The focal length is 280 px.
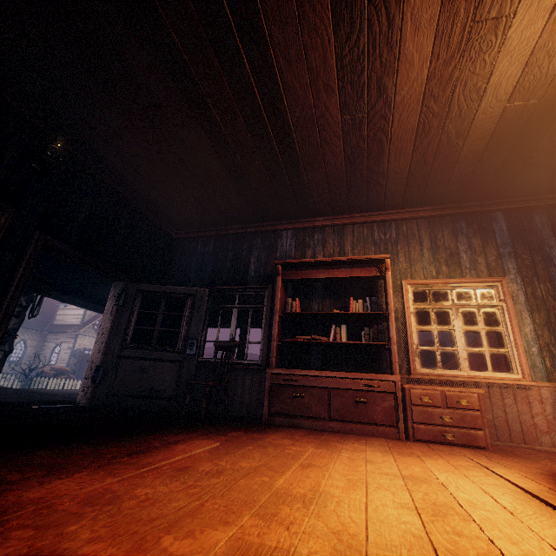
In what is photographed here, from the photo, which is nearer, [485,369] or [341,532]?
[341,532]

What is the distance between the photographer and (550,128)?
366cm

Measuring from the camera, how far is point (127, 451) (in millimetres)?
2027

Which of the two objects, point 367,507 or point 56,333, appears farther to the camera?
point 56,333

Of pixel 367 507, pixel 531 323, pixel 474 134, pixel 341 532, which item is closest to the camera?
pixel 341 532

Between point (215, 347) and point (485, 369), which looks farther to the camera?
point (485, 369)

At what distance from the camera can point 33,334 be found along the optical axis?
27.3m

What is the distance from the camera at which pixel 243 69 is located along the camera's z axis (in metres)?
3.27

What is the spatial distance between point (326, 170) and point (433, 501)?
4364 millimetres

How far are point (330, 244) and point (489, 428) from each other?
3.84 m

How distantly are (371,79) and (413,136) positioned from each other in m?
1.12

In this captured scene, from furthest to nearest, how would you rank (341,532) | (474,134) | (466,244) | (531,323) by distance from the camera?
(466,244) → (531,323) → (474,134) → (341,532)

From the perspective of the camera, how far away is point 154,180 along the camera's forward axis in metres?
5.21

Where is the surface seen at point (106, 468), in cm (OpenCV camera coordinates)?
(-98, 109, 158)

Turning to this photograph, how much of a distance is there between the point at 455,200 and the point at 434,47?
2897mm

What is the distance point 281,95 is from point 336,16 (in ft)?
3.24

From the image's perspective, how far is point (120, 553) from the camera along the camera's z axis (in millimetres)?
856

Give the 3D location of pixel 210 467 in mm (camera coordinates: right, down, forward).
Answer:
(-434, 1225, 1794)

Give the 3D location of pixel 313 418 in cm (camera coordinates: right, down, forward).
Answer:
(52, 206, 407)

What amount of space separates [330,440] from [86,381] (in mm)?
4198

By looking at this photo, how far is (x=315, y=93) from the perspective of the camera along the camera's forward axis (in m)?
3.47

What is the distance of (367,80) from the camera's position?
328cm

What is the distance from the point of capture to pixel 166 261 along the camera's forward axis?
6.64 metres
